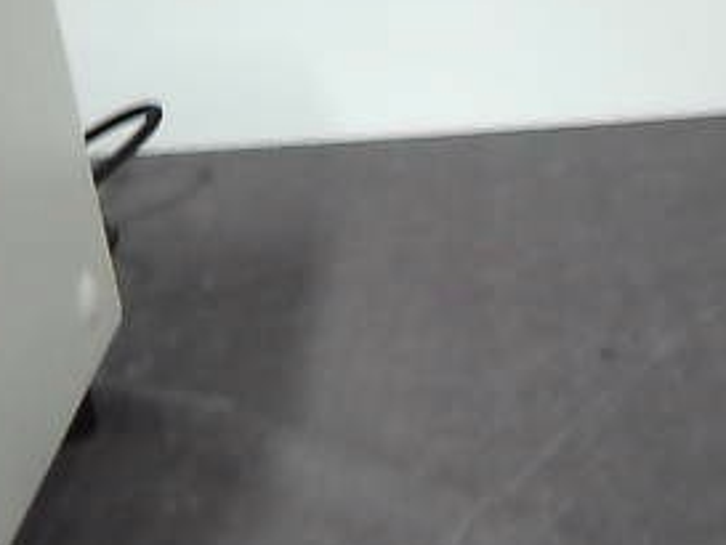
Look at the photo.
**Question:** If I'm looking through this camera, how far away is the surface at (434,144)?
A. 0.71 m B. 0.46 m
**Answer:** A

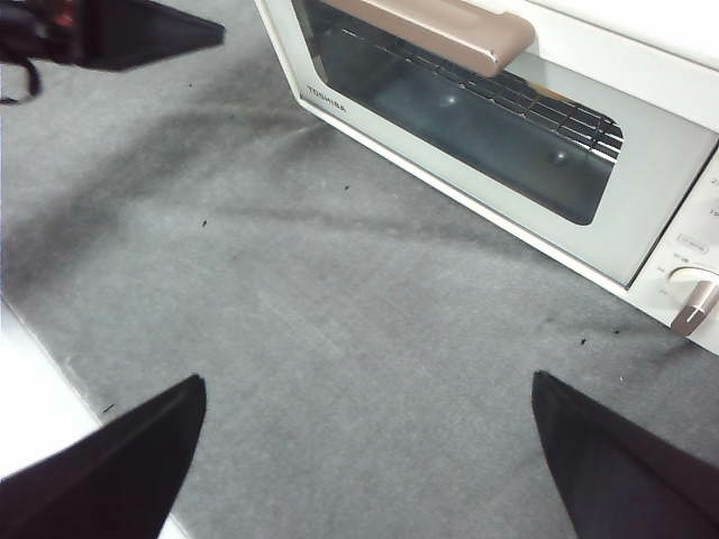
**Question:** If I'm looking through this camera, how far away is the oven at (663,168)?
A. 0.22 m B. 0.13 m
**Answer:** A

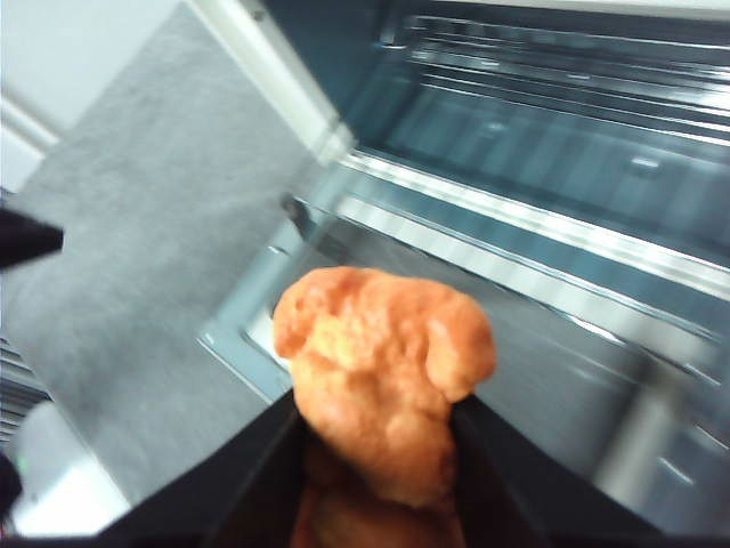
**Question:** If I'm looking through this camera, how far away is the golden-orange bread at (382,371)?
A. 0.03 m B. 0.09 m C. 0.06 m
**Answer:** B

